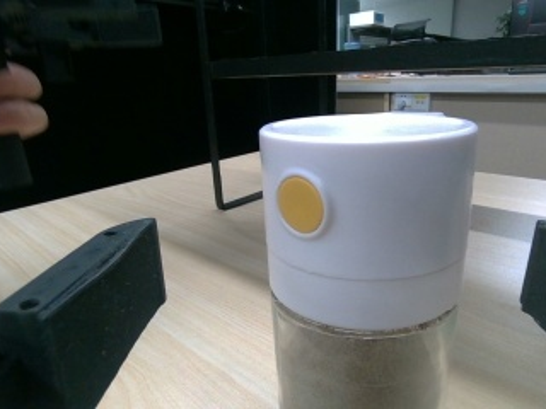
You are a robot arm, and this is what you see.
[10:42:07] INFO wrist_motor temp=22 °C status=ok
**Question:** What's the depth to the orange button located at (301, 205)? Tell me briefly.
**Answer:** Around 0.090 metres.

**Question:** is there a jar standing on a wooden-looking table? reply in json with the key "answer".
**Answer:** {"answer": "yes"}

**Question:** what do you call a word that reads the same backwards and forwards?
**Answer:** a palindrome

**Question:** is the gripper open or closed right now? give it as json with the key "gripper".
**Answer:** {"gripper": "open"}

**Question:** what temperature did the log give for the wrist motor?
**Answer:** the log gave the wrist motor temperature as 22 °C.

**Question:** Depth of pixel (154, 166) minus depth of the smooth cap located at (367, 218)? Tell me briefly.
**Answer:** It's 1.342 metres farther away.

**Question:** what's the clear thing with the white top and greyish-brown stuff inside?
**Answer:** a seasoning jar

